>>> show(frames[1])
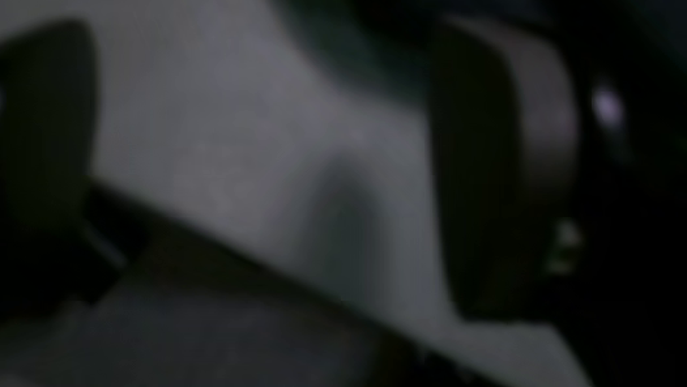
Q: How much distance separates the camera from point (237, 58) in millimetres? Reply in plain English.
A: Its depth is about 148 mm.
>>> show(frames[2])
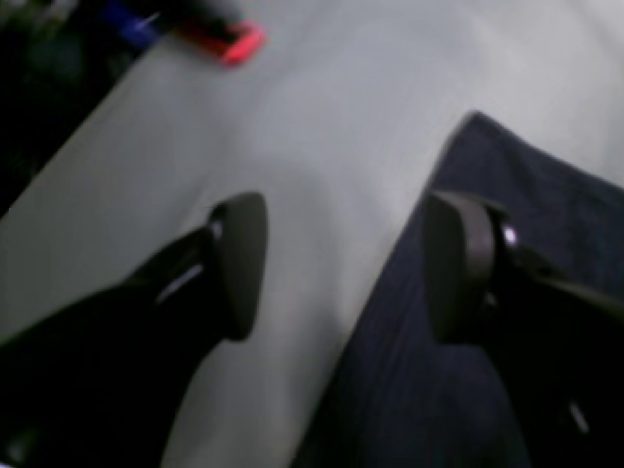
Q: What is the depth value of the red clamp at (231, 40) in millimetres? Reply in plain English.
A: That's 267 mm.
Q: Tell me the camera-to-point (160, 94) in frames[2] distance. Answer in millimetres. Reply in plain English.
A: It's roughly 267 mm from the lens.
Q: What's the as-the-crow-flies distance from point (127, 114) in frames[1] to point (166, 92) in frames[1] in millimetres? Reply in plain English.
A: roughly 10 mm
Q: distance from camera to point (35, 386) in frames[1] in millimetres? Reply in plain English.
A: Its depth is about 944 mm.
